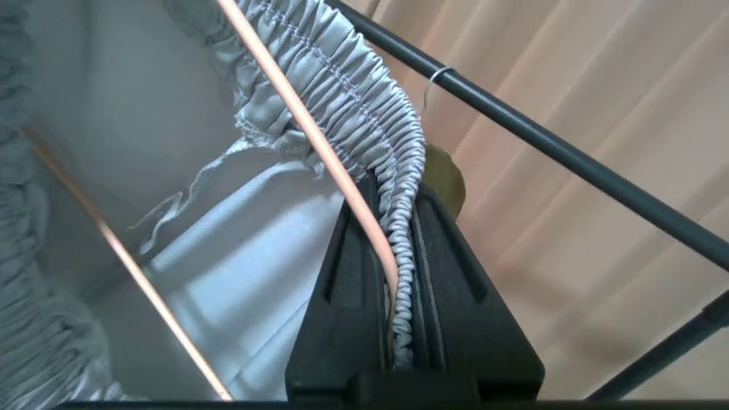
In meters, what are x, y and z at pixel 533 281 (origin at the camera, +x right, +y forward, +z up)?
(0.317, 0.671, -0.141)

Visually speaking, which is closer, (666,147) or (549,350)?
(666,147)

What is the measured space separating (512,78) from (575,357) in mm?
535

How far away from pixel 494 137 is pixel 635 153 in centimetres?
19.8

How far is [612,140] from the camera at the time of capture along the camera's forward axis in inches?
21.43

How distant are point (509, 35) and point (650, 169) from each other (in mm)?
284

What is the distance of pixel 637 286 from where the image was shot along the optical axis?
616 mm

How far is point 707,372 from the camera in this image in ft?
2.04

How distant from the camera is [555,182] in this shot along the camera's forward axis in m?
0.60

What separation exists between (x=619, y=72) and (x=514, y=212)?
0.25 m

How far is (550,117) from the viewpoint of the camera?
1.853 feet

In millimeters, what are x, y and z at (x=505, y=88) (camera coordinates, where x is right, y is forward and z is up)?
(228, 578, 181)

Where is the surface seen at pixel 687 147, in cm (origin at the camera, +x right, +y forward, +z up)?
(45.8, 51.2, 7.9)

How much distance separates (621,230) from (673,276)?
0.396 ft

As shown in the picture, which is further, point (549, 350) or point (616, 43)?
point (549, 350)

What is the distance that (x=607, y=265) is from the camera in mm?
604

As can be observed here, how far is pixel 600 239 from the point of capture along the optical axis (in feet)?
1.95

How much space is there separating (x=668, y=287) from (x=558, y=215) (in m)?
0.21

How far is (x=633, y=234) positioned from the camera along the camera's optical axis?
0.57 m

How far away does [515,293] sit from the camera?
69.4 cm
